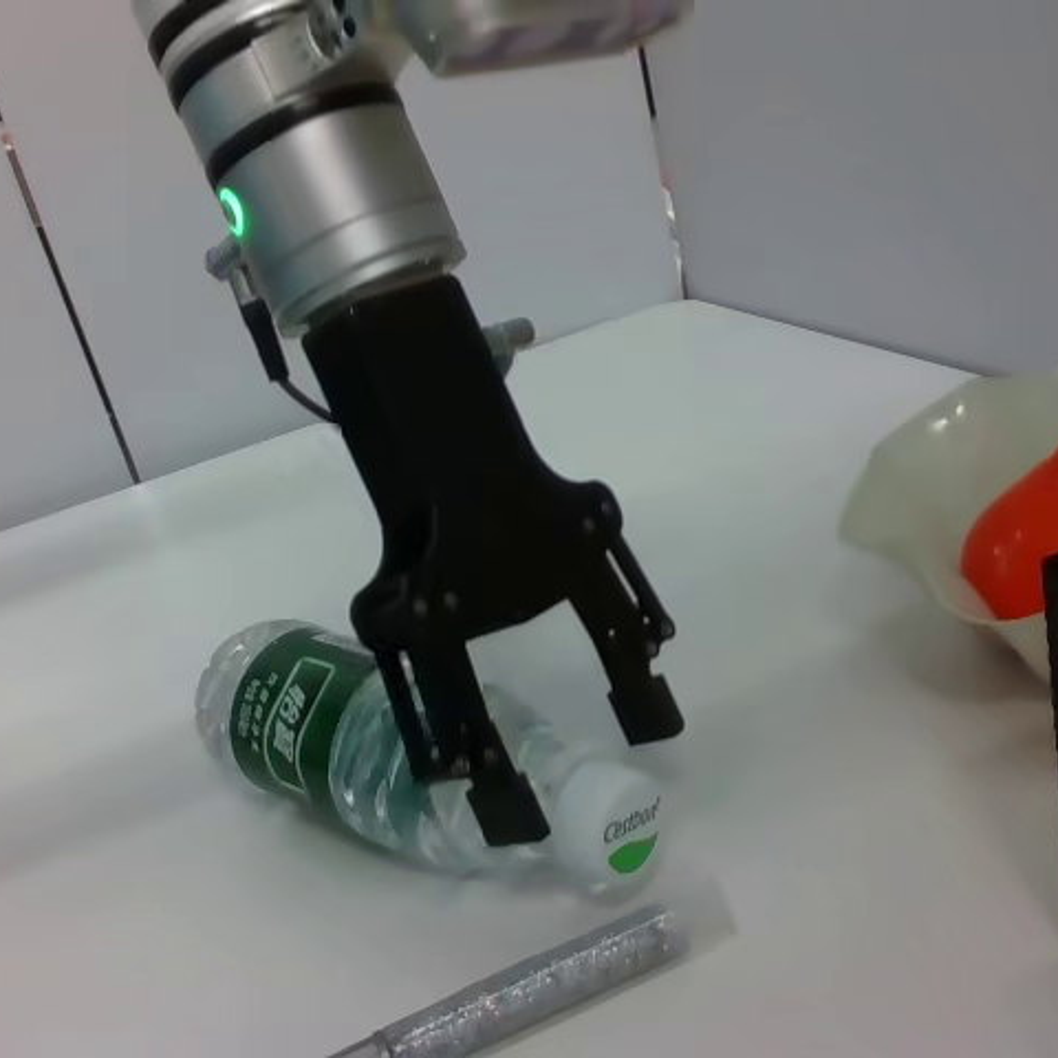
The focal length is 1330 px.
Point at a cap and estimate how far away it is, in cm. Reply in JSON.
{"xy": [607, 803], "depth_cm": 36.1}
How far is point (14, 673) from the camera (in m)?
0.628
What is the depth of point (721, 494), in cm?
62.9
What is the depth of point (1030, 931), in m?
0.341
